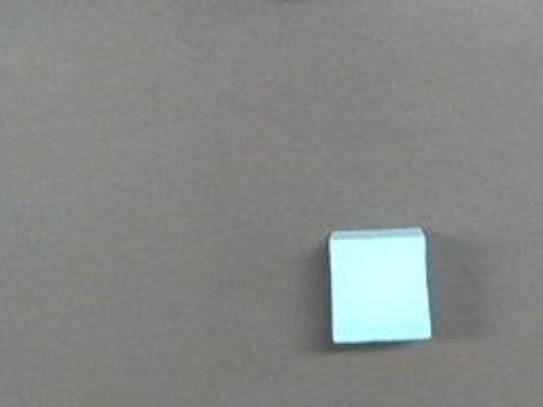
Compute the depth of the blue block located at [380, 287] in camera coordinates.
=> Around 0.51 m
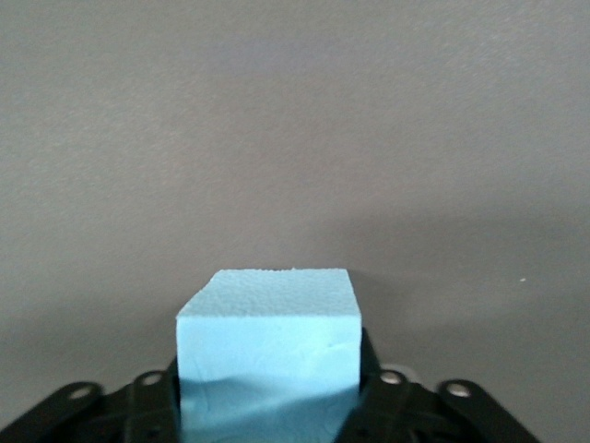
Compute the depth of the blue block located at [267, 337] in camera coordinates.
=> Around 0.11 m
